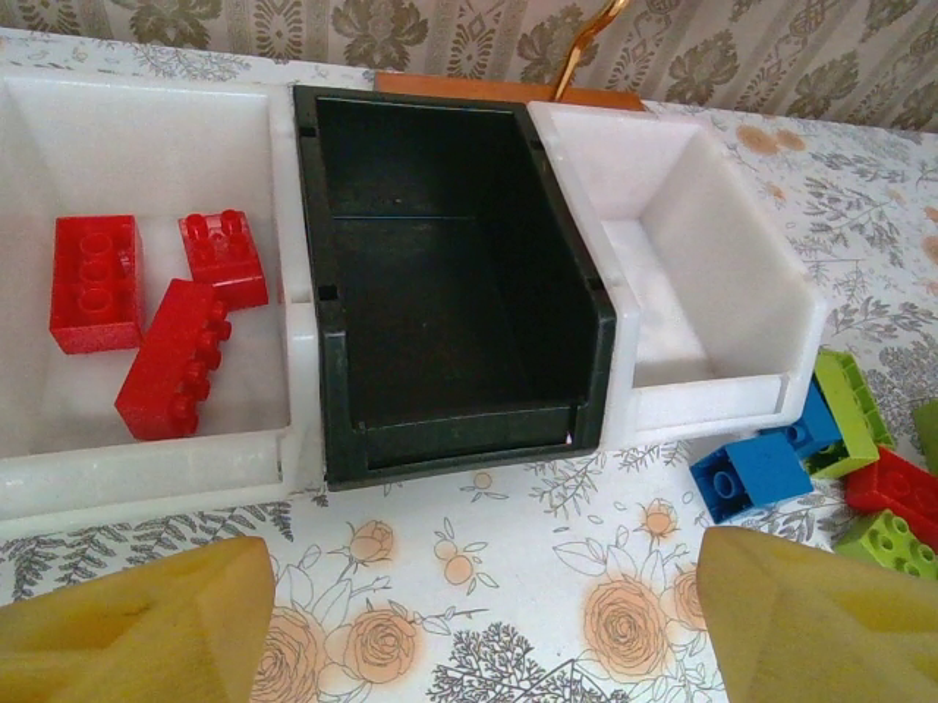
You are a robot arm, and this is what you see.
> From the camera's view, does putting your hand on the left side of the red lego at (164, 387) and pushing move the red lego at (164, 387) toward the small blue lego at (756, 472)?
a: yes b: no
a
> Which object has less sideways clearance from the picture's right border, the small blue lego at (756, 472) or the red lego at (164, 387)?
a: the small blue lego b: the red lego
a
